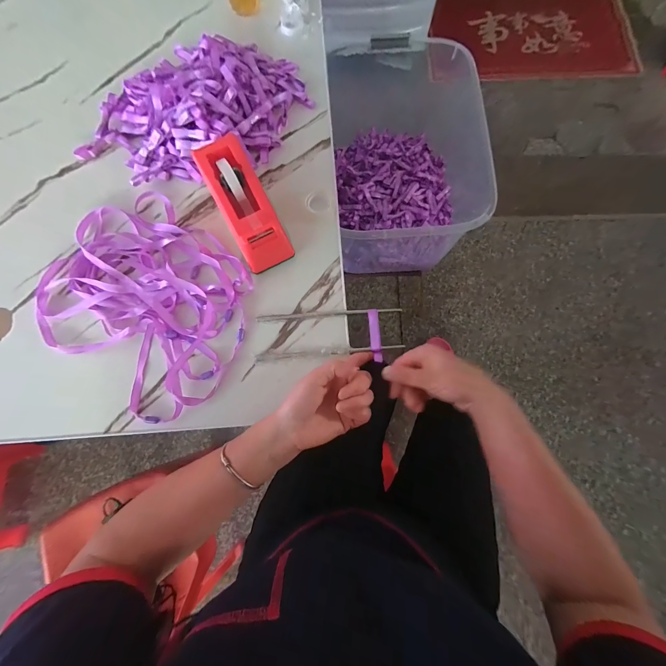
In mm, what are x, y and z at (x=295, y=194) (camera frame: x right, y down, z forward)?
(-52, -191, 410)

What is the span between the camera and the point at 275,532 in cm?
45.0

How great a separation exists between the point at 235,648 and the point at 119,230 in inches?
20.75

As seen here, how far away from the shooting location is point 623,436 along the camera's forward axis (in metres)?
1.051

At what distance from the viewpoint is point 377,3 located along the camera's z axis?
3.766 ft

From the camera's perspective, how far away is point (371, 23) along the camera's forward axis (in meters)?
1.175

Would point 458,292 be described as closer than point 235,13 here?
No

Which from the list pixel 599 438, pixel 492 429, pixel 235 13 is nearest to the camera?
pixel 492 429

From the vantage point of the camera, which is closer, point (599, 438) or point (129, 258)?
point (129, 258)

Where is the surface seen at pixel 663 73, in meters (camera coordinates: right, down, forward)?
(1.612, -1.264, 1.444)

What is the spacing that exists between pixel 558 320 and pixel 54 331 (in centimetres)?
144.4

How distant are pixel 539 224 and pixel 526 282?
289 mm

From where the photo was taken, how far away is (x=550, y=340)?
1133mm

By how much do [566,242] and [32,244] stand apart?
1642mm

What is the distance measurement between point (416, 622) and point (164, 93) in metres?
0.723

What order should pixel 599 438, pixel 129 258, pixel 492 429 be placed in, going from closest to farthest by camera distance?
1. pixel 492 429
2. pixel 129 258
3. pixel 599 438

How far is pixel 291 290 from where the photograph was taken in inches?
15.41

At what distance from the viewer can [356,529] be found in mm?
407

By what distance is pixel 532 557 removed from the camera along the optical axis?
28.3 centimetres

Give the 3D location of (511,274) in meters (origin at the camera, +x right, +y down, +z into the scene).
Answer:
(0.716, -0.233, 1.185)

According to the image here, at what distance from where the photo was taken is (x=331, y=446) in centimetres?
51.9

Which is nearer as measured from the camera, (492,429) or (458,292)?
(492,429)
